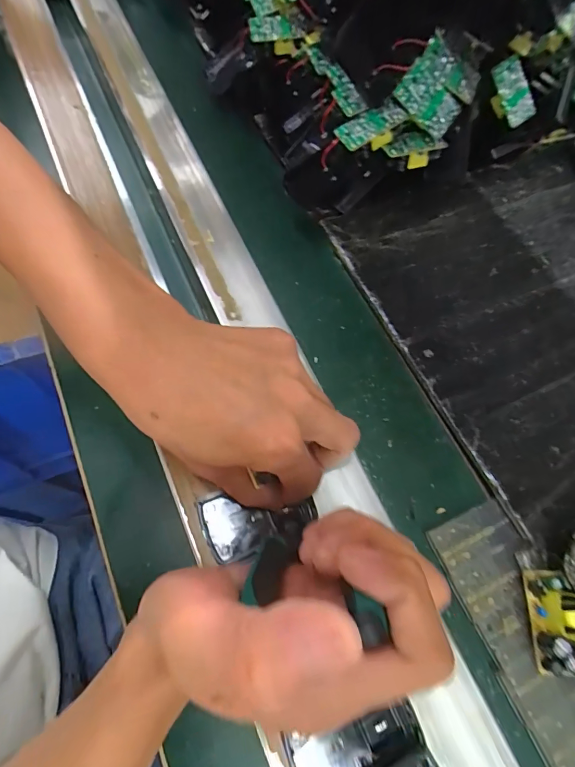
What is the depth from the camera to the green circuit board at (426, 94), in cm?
39.3
